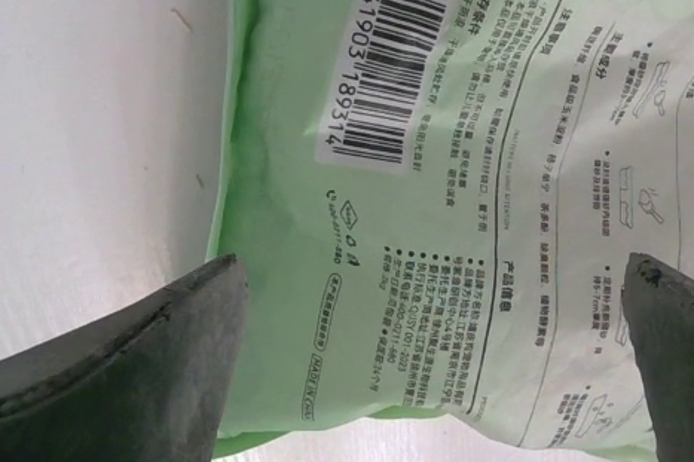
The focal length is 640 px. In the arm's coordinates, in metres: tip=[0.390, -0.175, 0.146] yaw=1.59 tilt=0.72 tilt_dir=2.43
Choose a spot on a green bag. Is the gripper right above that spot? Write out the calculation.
Green bag: pixel (522, 112)
Spot straight below the gripper: (318, 173)
Error right in the image ≈ 0.072 m
Error up in the image ≈ 0.015 m
Image right, in the arm's axes = (cos(yaw), sin(yaw)) = (cos(1.59), sin(1.59)) = (-0.019, 1.000)
Image up, in the arm's axes = (-sin(yaw), cos(yaw)) = (-1.000, -0.019)
Move = error right × image right + error up × image up = 0.072 × (-0.019, 1.000) + 0.015 × (-1.000, -0.019) = (-0.016, 0.072) m
Target = tip + move = (0.390, -0.175) + (-0.016, 0.072) = (0.374, -0.103) m
Distance to move = √((-0.016)² + 0.072²) = 0.074 m
Lined up (within 0.02 m)? 0.074 ≥ 0.02, so no
